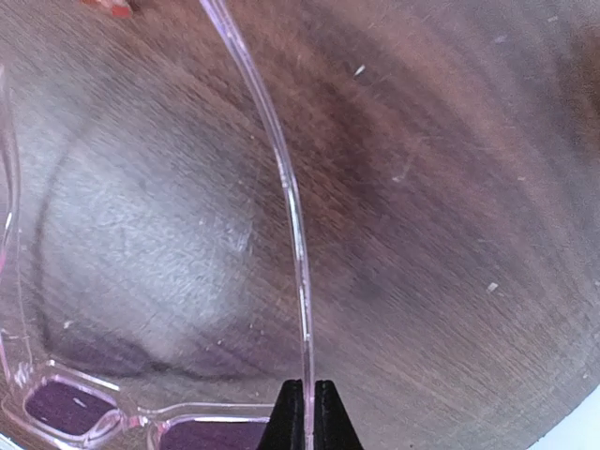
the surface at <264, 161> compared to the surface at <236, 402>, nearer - the surface at <264, 161>
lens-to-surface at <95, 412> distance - 0.139 meters
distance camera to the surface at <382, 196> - 0.106 meters
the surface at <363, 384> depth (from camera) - 0.139 meters
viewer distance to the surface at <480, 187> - 0.107 meters
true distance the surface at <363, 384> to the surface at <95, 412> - 0.160 meters
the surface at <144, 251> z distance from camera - 0.107 meters
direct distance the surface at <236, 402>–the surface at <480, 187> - 0.146 meters
